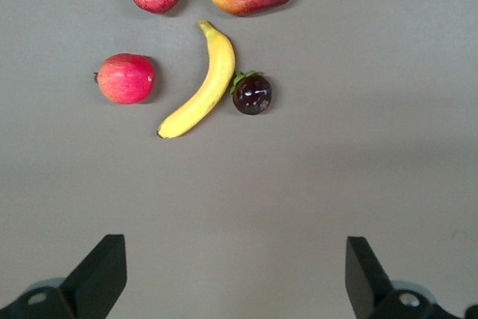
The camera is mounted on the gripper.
With respect to the fingers, the banana @ (185, 117) is located on the left.
With respect to the fingers, the red fruit @ (126, 75) is located on the left.
In the wrist view, the vertical jog that puts the tool tip in line with the banana @ (185, 117) is 2.2 cm up.
